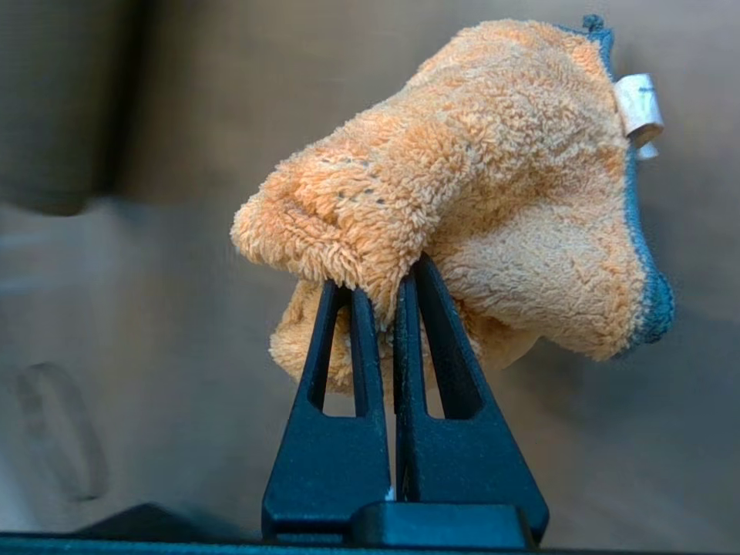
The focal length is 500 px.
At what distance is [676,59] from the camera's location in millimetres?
192

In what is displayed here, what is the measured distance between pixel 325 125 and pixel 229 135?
11.2 centimetres

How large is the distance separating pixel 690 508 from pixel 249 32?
0.380 meters

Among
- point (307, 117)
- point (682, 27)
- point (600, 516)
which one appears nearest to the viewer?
point (682, 27)

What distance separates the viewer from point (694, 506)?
0.226 m

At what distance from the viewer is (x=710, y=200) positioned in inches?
7.69

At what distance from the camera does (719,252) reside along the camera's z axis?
0.648 ft

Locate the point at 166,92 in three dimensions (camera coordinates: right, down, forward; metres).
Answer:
(-0.185, -0.168, 0.439)

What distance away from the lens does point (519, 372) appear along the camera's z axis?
0.269 m

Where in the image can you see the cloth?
(500, 178)

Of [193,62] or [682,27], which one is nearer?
[682,27]

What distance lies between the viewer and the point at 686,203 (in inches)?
7.91

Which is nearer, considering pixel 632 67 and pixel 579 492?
pixel 632 67

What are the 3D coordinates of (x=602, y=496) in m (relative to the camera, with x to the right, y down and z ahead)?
(0.116, 0.110, 0.255)

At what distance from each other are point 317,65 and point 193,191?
0.187 m

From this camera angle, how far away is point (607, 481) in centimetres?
25.1

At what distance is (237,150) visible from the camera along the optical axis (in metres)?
0.391
